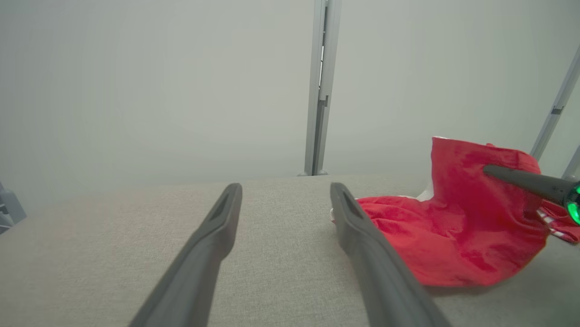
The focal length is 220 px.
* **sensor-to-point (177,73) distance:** 596 mm
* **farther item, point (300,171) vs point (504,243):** point (300,171)
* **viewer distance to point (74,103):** 577 mm
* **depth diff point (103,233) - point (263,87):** -361 mm
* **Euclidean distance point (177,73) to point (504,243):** 742 mm
